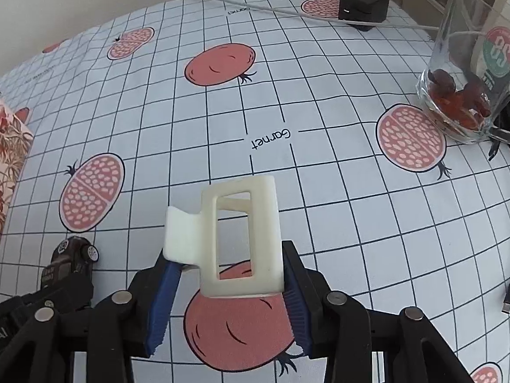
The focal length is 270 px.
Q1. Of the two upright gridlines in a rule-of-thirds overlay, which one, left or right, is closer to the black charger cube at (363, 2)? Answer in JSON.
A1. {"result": "right"}

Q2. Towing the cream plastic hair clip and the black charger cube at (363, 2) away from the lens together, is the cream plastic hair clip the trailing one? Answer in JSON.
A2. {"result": "yes"}

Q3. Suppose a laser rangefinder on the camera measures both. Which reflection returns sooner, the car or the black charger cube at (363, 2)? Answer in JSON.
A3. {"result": "the car"}

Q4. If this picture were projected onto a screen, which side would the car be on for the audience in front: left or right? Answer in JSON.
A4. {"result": "left"}

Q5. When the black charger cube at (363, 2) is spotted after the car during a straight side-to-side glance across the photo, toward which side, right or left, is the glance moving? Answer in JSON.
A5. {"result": "right"}

